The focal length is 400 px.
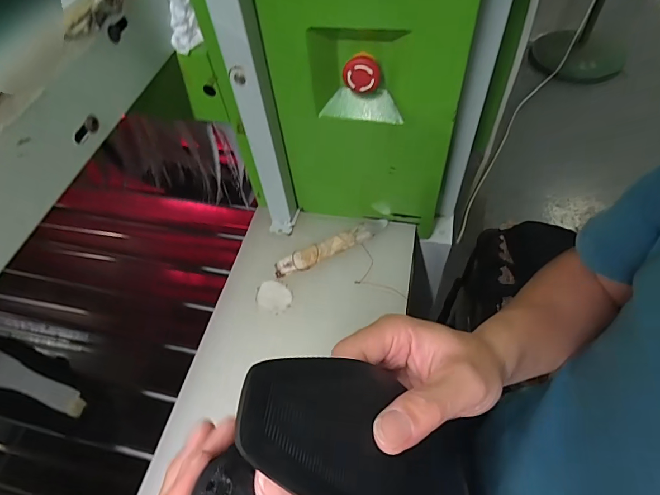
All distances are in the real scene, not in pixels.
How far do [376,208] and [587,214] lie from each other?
1215 mm

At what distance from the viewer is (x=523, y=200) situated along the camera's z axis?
60.56 inches

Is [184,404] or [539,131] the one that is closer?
[184,404]

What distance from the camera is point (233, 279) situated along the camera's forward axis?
562mm

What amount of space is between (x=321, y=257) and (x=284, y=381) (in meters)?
0.36

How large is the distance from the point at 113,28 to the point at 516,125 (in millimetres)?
1775

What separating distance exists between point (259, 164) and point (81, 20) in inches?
9.14

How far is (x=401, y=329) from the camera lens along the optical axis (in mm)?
259

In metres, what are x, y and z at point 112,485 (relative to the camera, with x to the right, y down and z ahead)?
(-0.249, 0.273, 0.461)

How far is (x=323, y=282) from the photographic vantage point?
1.709 ft

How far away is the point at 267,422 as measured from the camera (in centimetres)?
16.3

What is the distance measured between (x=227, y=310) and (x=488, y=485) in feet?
1.20

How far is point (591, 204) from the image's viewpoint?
145.6cm

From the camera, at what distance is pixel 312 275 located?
529 millimetres

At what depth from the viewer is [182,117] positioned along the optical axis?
528 millimetres

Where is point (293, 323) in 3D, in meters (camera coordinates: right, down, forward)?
(-0.044, 0.093, 0.493)

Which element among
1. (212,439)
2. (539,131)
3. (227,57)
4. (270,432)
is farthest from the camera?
(539,131)

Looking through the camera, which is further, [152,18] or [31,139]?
[152,18]

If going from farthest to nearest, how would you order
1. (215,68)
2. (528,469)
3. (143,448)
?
(143,448) > (215,68) > (528,469)

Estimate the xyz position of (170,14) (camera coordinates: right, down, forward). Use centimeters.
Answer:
(-15.9, -23.1, 40.0)

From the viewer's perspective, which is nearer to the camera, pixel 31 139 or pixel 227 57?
pixel 31 139

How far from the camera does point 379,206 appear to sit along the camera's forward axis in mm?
567

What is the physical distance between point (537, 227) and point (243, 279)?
0.57 meters
